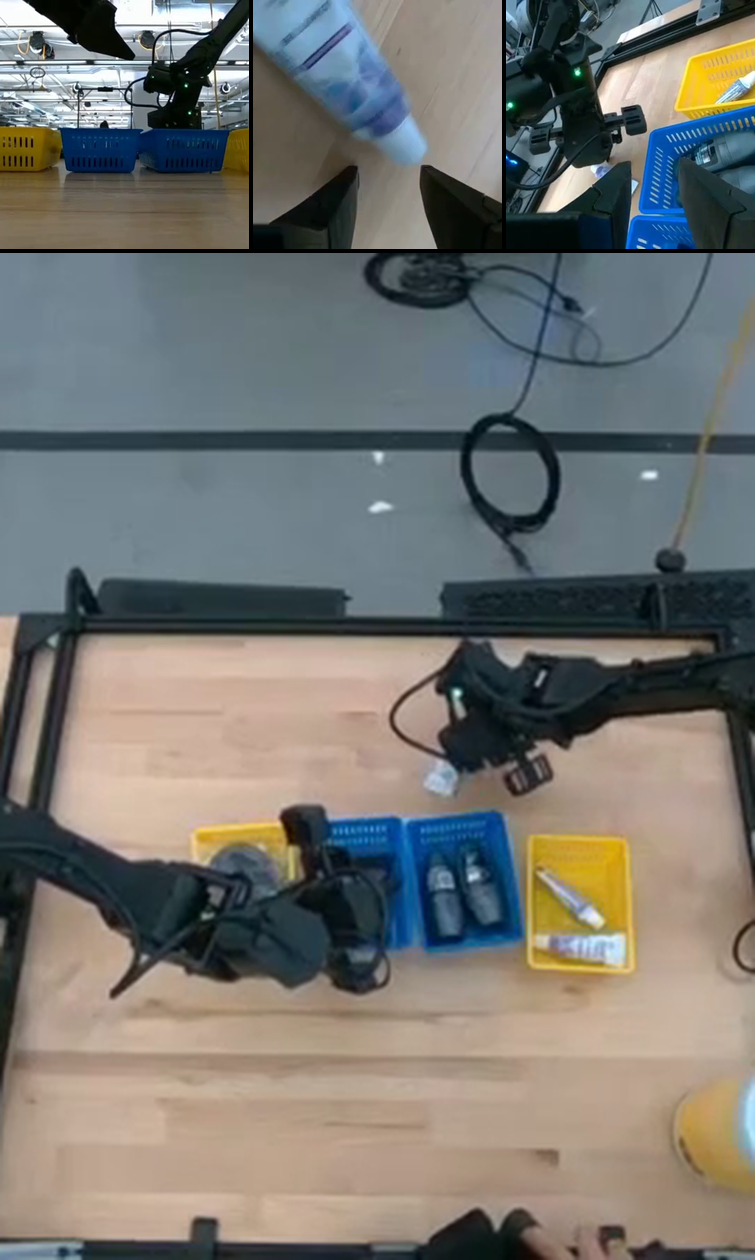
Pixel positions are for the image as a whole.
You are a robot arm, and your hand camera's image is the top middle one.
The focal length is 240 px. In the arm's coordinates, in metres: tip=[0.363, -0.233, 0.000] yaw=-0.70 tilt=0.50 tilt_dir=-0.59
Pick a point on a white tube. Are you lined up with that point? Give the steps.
White tube: at (341, 81)
Where the gripper would land: (387, 175)
Gap right in the picture ≈ -0.027 m
Gap up in the picture ≈ 0.044 m
Picture right, in the arm's axes = (cos(yaw), sin(yaw)) = (cos(-0.70), sin(-0.70)) = (0.765, -0.644)
Picture up, in the arm's axes = (-sin(yaw), cos(yaw)) = (0.644, 0.765)
Move = gap right * picture right + gap up * picture up = -0.027 * (0.765, -0.644) + 0.044 * (0.644, 0.765) = (0.008, 0.051) m
New position = tip + move = (0.363, -0.233) + (0.008, 0.051) = (0.371, -0.182) m
Length of the move = sqrt(0.008^2 + 0.051^2) = 0.052 m
Lined up (within 0.02 m)? 0.052 >= 0.02, so no
